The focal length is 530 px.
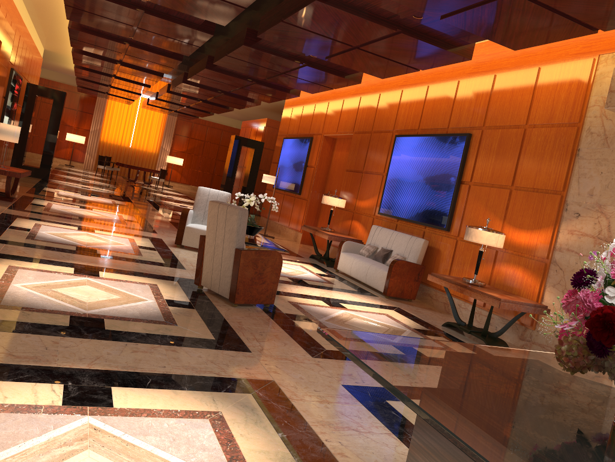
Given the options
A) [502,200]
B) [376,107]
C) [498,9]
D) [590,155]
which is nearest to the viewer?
[498,9]

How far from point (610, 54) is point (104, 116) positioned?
2404 centimetres

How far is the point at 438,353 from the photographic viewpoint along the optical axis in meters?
2.08

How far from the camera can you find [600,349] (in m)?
1.59

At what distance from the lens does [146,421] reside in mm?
2576

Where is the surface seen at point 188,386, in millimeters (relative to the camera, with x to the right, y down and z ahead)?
(-689, 1025, 3090)

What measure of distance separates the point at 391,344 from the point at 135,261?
16.1ft

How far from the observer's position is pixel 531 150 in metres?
6.64

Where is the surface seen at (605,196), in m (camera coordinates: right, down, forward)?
(3.16, -0.14, 5.65)

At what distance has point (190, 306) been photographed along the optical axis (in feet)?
15.9

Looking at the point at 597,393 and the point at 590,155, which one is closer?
the point at 597,393

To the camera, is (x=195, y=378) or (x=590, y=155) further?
(x=590, y=155)

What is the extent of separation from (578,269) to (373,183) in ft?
15.4

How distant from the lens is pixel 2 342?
3.13m

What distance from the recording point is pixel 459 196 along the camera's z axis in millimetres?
7721

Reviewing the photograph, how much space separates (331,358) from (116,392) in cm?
188

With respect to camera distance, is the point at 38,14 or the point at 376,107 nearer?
the point at 376,107

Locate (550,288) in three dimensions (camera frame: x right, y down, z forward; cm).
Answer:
(277, 90, 606)

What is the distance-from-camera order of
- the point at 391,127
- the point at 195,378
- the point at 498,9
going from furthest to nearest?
the point at 391,127 → the point at 498,9 → the point at 195,378

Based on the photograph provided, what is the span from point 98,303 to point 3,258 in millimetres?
1473

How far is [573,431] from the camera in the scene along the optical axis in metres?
1.53

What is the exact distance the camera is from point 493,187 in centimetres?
716

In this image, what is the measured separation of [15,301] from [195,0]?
171 inches
